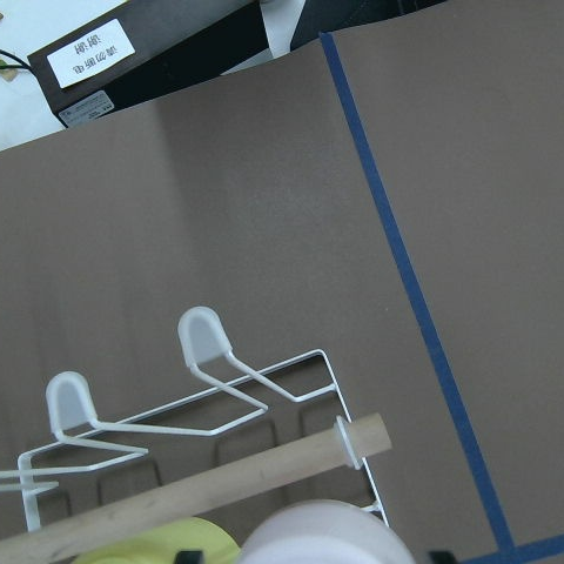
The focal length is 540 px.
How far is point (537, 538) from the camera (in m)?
0.327
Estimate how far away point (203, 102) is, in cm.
45.3
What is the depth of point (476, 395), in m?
0.356
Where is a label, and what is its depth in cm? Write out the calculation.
Pixel: (87, 55)
Endpoints: (54, 74), (125, 35)
Size in the image = √((125 - 54)² + (74 - 35)²) = 81 px
Actual size ≈ 8.0 cm
Distance = focal length · actual size / size in the image = 540 · 8.0 / 81 = 53.3 cm
